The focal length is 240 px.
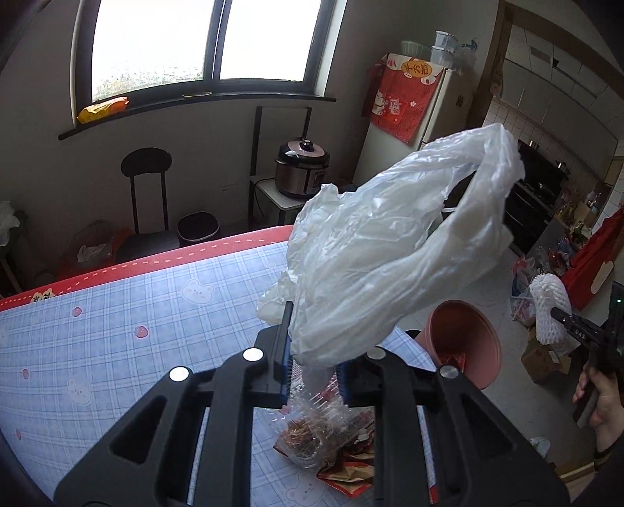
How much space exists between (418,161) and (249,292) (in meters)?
0.41

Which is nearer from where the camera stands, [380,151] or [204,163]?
[204,163]

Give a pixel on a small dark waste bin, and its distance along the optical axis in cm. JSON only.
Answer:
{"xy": [197, 230], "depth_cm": 119.2}

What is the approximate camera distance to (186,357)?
321 millimetres

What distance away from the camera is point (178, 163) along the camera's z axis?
3.407 feet

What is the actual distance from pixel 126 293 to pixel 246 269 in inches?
10.43

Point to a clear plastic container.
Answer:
(312, 433)

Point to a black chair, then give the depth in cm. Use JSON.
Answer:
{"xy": [146, 195], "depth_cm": 101.1}

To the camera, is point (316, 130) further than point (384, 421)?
Yes

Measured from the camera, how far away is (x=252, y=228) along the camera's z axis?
5.238ft

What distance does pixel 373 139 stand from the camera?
149.7 centimetres

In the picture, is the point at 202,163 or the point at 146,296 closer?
the point at 146,296

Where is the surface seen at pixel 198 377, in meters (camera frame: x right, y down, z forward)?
(-0.038, 0.043, 0.066)

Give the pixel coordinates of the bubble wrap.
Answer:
[548, 308]

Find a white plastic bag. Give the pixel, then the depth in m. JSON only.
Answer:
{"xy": [382, 257], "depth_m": 0.072}

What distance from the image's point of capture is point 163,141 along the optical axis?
35.59 inches

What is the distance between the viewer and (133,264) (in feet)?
1.37

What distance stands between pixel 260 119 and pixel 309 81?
0.49 metres

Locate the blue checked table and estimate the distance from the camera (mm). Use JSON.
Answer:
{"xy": [136, 335], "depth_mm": 317}

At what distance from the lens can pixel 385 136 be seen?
4.634 feet

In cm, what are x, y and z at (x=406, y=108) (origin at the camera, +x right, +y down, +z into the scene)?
(57.4, -86.7, 120.1)

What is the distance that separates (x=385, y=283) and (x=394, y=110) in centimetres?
158.2

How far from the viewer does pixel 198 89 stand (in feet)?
3.03
